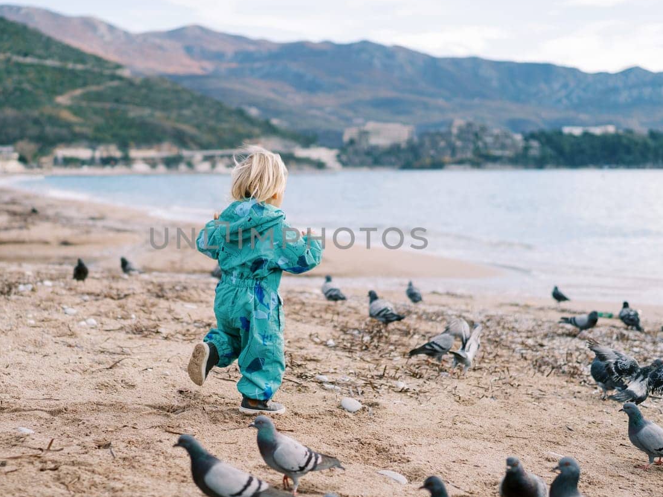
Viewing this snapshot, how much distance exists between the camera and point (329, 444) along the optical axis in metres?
4.31

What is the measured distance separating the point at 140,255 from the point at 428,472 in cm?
1323

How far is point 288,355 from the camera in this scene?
6.60 m

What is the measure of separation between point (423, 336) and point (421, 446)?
3.83m

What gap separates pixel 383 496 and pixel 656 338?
7.94 metres

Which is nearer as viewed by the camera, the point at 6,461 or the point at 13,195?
the point at 6,461

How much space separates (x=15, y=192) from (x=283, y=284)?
111 feet

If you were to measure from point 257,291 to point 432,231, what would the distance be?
24.6m

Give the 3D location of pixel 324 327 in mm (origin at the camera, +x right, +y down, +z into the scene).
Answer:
(-100, 1026, 8341)

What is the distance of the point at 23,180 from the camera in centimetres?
7631

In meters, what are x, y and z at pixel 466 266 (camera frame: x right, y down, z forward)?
(3.74, 0.51, 18.29)

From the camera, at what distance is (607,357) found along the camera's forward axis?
704cm

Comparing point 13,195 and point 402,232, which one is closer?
point 402,232

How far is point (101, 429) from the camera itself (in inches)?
160

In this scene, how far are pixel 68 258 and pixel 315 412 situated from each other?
1145 cm

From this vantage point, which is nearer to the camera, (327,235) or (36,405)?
(36,405)

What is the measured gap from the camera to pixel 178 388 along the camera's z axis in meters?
5.10

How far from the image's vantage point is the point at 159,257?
15.8m

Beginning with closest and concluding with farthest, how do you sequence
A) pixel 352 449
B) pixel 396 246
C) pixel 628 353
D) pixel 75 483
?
pixel 75 483, pixel 352 449, pixel 628 353, pixel 396 246

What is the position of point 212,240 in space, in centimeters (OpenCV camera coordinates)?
(-87, -6, 463)

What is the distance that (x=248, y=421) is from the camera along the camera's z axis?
178 inches

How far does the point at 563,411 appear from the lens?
233 inches

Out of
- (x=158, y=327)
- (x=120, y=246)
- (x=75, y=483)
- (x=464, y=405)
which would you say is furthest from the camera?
(x=120, y=246)
